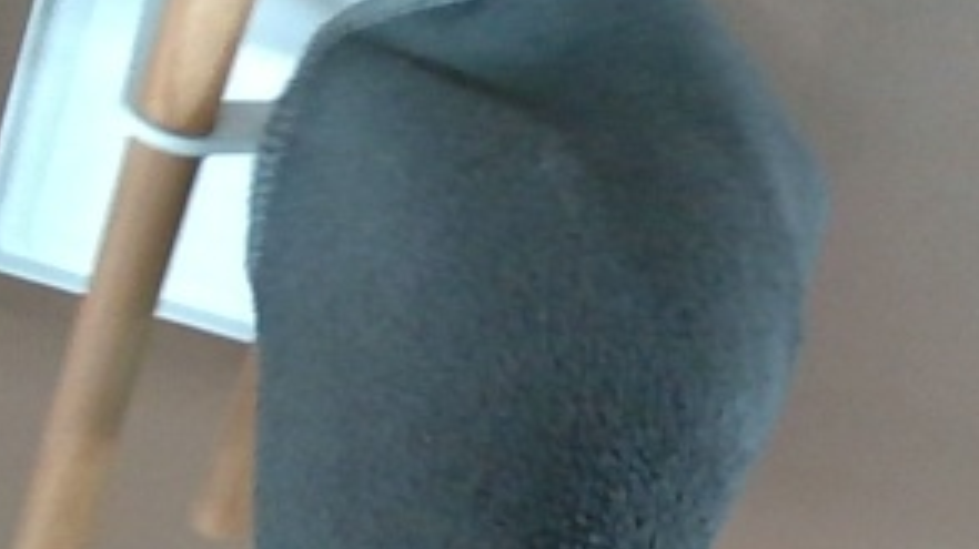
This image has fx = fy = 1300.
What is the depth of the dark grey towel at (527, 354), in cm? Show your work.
Real size: about 8.6 cm
Endpoints: (265, 357), (795, 351)
Apparent size = sqrt((795 - 265)^2 + (357 - 351)^2) = 530 px
Distance from the camera = focal length * real size / apparent size = 1300 * 8.6 / 530 = 21.1 cm
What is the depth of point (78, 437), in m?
0.278
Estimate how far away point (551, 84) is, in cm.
22.3
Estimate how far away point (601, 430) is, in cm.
18.9
